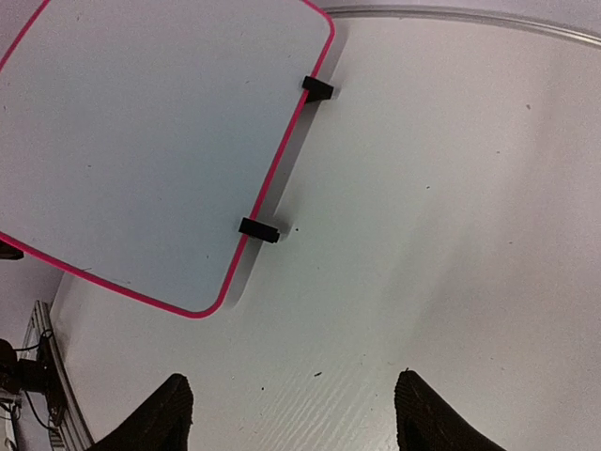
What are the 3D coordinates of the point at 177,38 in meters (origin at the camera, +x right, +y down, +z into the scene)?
(-0.103, -0.165, 0.241)

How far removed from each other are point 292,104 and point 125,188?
0.572 feet

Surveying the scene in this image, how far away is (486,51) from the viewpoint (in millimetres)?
242

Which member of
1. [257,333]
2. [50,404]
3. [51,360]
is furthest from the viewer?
[51,360]

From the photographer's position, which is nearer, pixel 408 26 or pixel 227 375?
pixel 227 375

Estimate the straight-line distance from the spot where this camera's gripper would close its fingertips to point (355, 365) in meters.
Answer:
0.140

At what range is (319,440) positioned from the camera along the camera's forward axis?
208 mm

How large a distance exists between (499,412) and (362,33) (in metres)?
0.398

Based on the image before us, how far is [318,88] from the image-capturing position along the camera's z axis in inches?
12.17

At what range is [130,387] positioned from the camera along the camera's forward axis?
0.340 m

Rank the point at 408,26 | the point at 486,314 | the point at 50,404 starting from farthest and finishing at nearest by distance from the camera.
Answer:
the point at 50,404 > the point at 408,26 > the point at 486,314

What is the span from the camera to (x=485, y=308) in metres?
0.184

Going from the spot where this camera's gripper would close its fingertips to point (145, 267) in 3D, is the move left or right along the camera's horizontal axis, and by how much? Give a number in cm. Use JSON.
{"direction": "left", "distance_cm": 12.4}

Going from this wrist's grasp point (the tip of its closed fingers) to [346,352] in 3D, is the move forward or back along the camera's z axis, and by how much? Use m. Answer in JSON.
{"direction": "forward", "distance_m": 0.131}

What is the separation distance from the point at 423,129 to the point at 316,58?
0.142 meters

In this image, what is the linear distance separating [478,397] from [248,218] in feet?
0.760

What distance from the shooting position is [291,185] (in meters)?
0.309

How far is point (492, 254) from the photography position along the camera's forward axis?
193mm

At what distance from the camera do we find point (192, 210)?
262mm

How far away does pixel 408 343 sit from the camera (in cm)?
20.4

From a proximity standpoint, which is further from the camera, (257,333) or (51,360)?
(51,360)

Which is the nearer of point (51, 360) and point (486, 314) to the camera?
point (486, 314)

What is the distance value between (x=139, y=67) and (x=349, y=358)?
0.286 m

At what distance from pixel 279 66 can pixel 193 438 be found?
14.95 inches

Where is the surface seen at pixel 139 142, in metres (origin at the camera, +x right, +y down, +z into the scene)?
(-0.124, -0.067, 0.235)

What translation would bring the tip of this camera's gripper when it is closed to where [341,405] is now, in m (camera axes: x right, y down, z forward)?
(0.033, 0.080, 0.117)

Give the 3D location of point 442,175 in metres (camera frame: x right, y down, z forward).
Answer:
(0.116, -0.039, 0.232)
